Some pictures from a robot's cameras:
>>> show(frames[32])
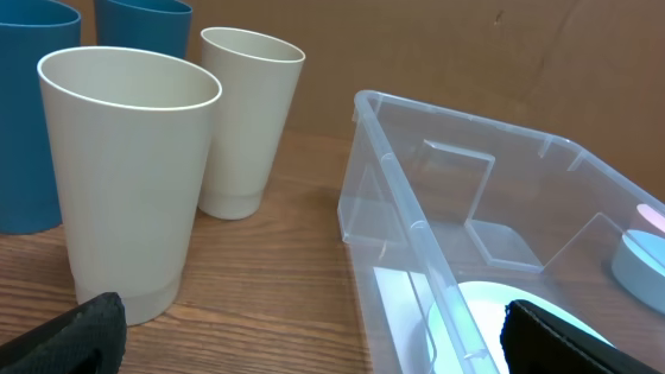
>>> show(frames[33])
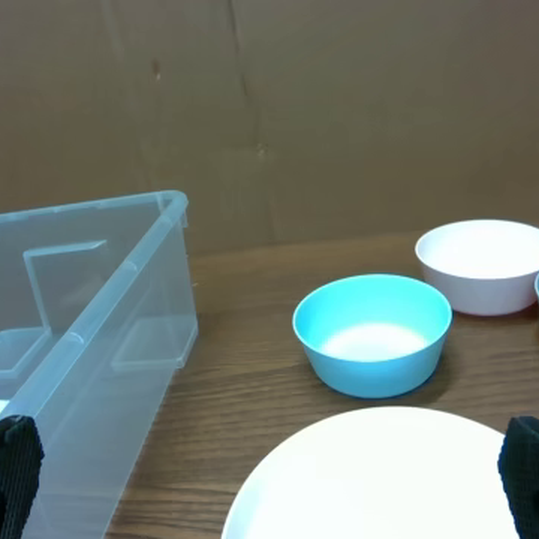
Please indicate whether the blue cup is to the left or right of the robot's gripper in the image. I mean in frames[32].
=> Left.
